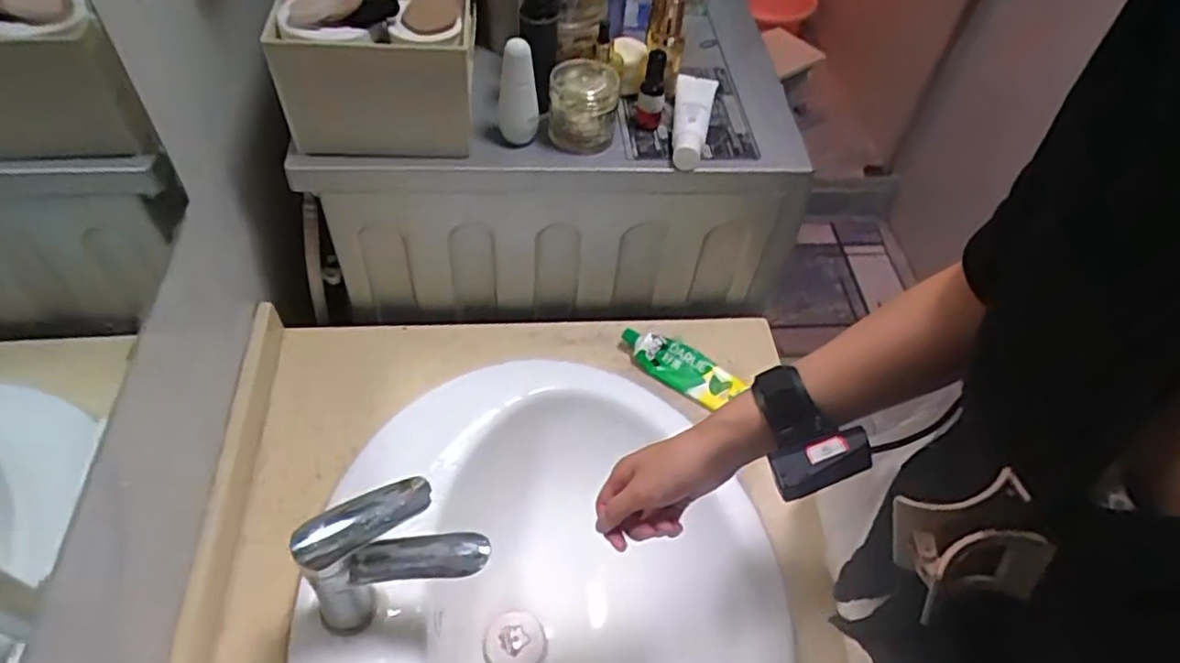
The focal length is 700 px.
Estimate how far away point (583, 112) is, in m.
0.721
